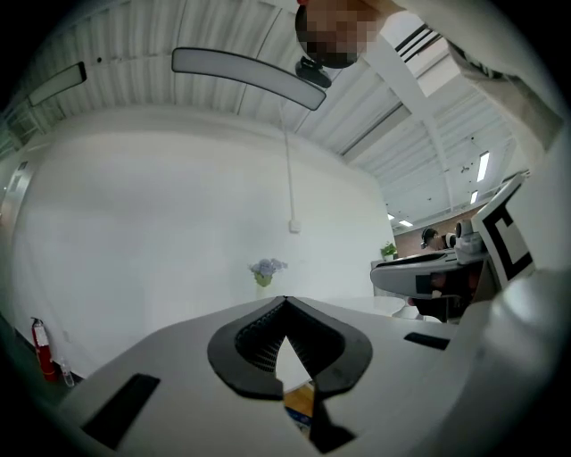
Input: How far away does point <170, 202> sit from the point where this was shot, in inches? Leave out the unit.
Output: 28.0
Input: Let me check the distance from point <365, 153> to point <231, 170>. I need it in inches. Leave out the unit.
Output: 70.3
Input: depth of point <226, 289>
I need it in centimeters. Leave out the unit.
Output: 72.8
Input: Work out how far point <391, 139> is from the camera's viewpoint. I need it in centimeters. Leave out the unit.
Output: 150.8
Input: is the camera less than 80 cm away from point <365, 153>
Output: Nope
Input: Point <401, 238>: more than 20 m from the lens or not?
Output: Nope
